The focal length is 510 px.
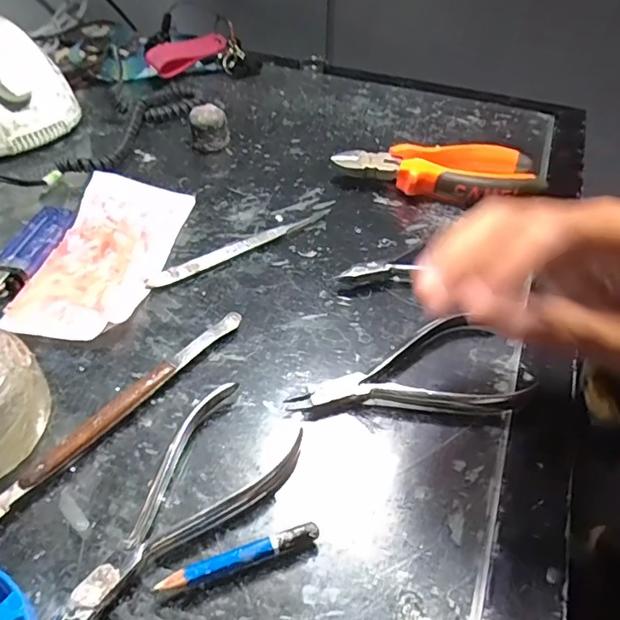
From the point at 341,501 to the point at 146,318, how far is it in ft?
0.50

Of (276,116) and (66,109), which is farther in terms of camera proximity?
(276,116)

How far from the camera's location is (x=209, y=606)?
0.20 meters

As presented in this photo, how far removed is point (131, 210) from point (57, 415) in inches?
6.52

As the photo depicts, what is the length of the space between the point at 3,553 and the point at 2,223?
237 mm

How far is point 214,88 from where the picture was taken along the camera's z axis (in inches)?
20.25

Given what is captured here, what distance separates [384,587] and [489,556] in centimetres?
4.6

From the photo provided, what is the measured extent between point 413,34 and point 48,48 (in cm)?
58.4

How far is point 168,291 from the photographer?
1.019 feet

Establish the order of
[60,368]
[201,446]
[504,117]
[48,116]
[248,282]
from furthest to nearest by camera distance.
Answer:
[504,117] > [48,116] > [248,282] > [60,368] > [201,446]

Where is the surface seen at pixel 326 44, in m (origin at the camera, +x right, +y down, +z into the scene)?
(0.025, -0.400, 0.764)

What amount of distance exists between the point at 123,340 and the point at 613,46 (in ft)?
2.94

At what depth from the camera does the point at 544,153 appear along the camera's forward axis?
0.44 meters

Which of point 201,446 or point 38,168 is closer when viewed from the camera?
point 201,446

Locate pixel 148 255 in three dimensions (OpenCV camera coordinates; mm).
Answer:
(-105, -36, 330)

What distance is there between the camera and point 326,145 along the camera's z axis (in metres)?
0.44

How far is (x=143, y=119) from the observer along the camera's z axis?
0.45 m

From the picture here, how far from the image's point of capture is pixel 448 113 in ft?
1.57

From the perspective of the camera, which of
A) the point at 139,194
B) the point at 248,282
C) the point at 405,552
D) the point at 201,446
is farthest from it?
the point at 139,194

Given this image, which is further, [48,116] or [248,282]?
[48,116]

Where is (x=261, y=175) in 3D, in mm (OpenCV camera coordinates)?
(-38, -107, 404)

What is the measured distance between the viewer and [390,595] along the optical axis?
0.20 metres

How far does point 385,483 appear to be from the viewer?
0.23 m
